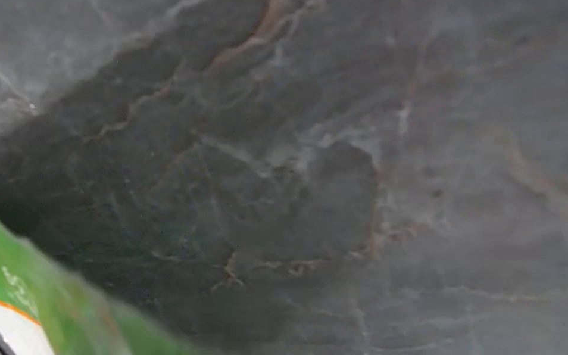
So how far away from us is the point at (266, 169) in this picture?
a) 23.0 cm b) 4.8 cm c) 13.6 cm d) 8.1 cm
d)
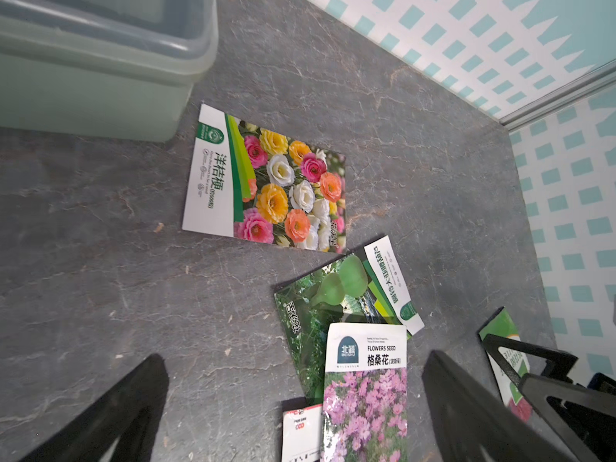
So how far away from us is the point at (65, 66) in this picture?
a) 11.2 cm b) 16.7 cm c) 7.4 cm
a)
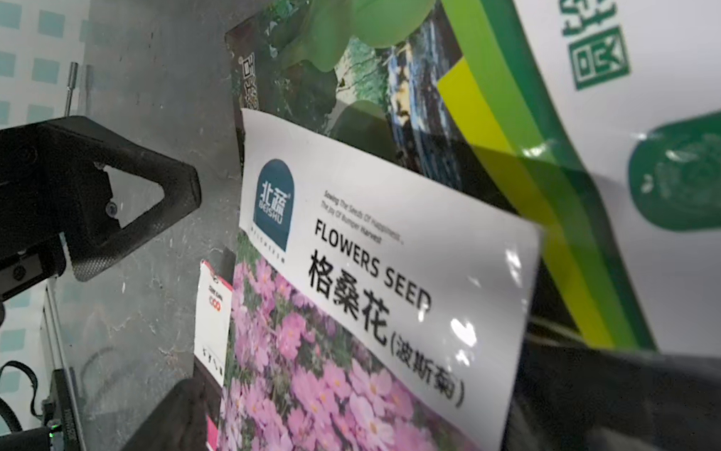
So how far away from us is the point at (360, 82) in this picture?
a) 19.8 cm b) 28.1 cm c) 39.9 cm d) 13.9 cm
d)
